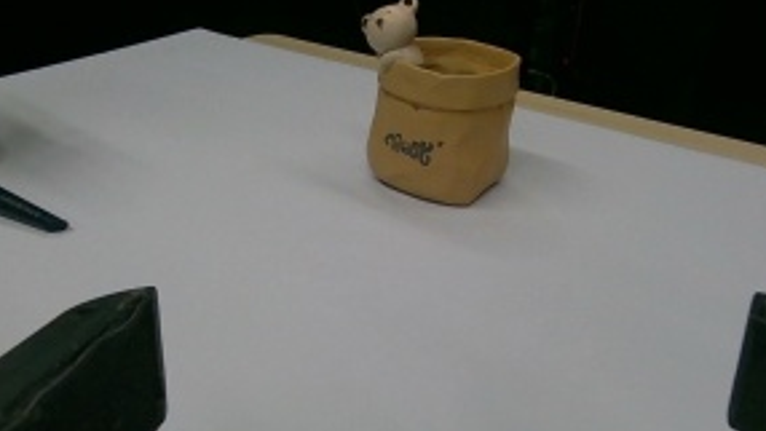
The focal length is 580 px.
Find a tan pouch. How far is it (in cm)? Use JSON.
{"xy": [445, 100], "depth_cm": 30.2}
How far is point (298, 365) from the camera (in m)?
0.235
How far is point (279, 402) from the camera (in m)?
0.219
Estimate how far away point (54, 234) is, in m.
0.317
